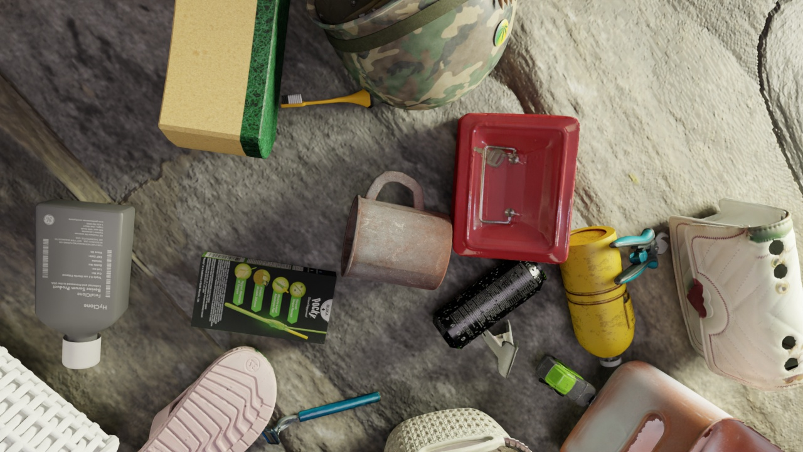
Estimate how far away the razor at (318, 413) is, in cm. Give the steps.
Opposite edges: (266, 440), (379, 392)
Actual span parallel to the image plane ≈ 14.7 cm
Apparent span = √((379 - 266)² + (440 - 392)²) = 123 px
Focal length ≈ 580 px
Depth = focal length × actual span / apparent span = 580 × 14.7 / 123 = 69.3 cm
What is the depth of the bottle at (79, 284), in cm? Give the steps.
Opposite edges: (85, 202), (76, 369)
Actual span parallel to the image plane ≈ 17.7 cm
Apparent span = √((85 - 76)² + (369 - 202)²) = 167 px
Depth = focal length × actual span / apparent span = 580 × 17.7 / 167 = 61.5 cm
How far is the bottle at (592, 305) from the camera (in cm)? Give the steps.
Opposite edges: (583, 227), (614, 366)
Actual span parallel to the image plane ≈ 16.9 cm
Apparent span = √((614 - 583)² + (366 - 227)²) = 142 px
Depth = focal length × actual span / apparent span = 580 × 16.9 / 142 = 69.0 cm
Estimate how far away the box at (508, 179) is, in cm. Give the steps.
Opposite edges: (516, 114), (516, 260)
Actual span parallel to the image plane ≈ 16.3 cm
Apparent span = 260 - 114 = 146 px
Depth = focal length × actual span / apparent span = 580 × 16.3 / 146 = 64.8 cm
